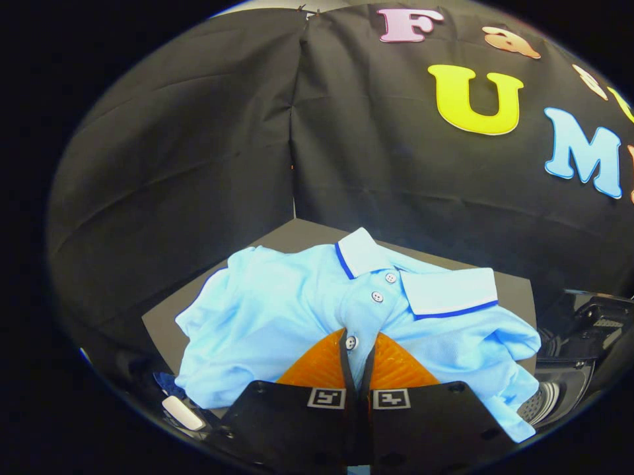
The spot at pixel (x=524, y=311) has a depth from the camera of 14 centimeters.
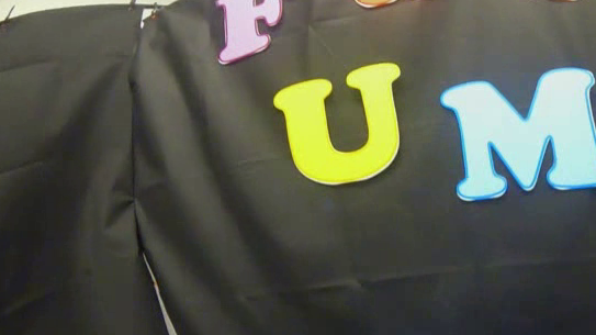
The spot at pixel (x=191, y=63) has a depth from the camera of 102 centimeters.
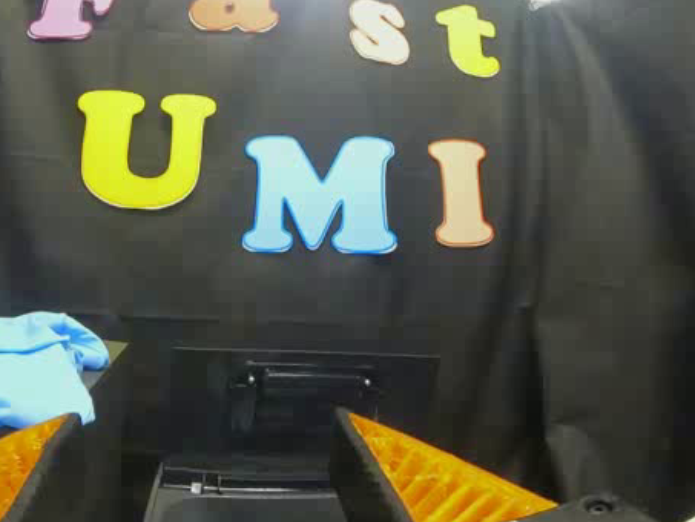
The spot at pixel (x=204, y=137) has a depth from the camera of 110 centimeters.
